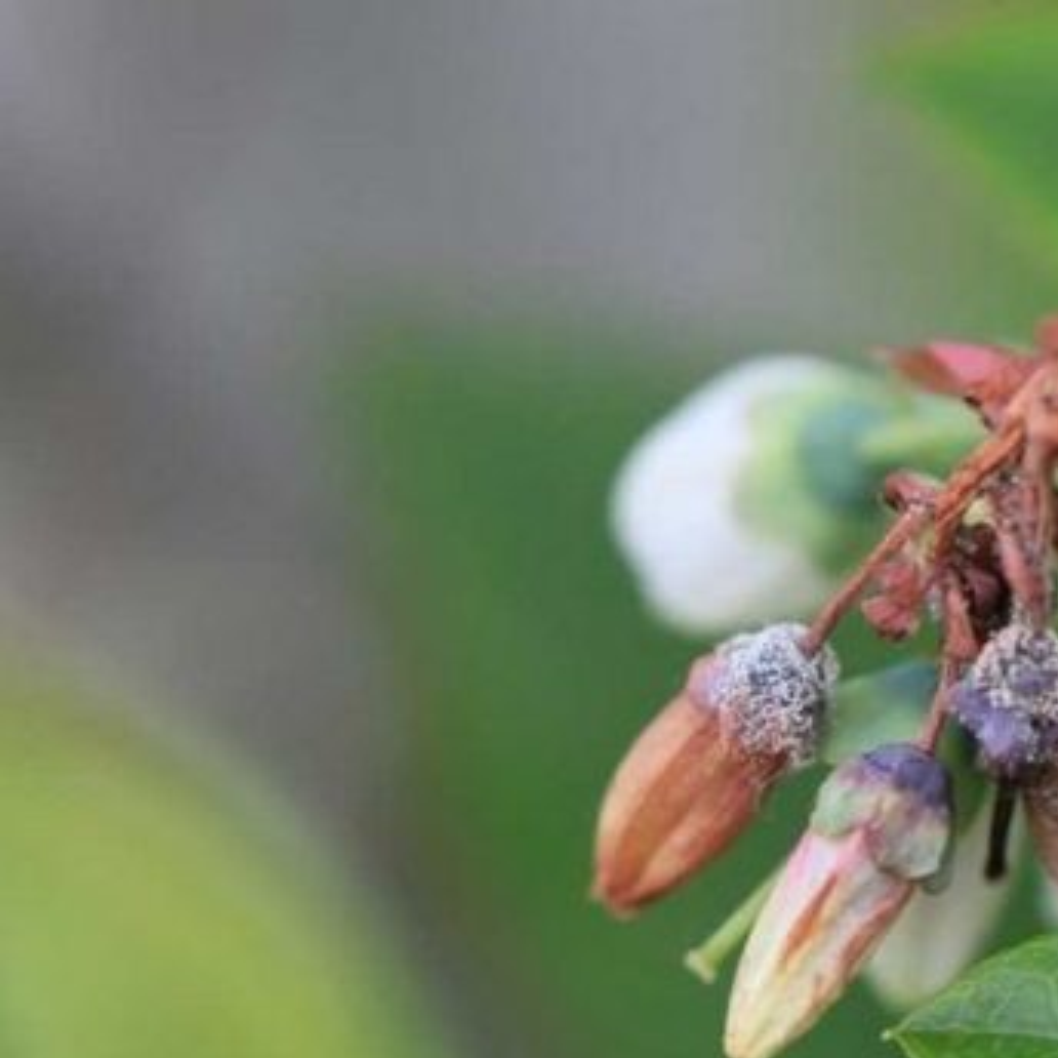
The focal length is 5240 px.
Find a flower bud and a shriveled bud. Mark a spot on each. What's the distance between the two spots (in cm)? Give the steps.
Flower bud: pixel (767, 487), depth: about 16.4 cm
Shriveled bud: pixel (838, 896), depth: about 12.9 cm
Offset across the image: about 1.1 cm
Depth offset = 16.4 - 12.9 = 3.5 cm
Straight-line distance = sqrt(offset across the image^2 + depth offset^2) = sqrt(1.1^2 + 3.5^2) = 3.7 cm
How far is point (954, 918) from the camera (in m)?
0.15
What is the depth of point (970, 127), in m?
0.20
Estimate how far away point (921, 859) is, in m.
0.13
